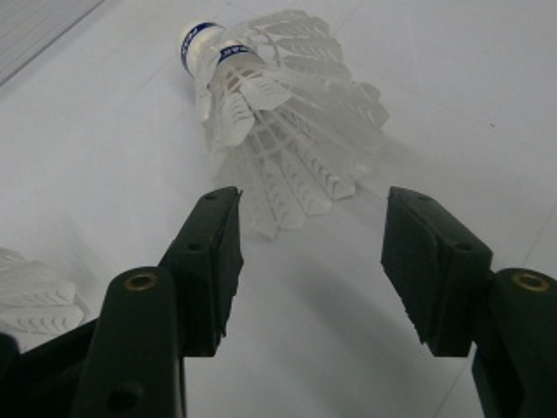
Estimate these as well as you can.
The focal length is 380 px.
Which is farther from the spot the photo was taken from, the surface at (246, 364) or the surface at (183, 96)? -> the surface at (183, 96)
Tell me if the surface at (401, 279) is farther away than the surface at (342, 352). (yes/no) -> no
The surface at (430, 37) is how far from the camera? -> 7.0 in
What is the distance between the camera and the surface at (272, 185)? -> 6.1 in
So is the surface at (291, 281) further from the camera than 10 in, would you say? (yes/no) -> no
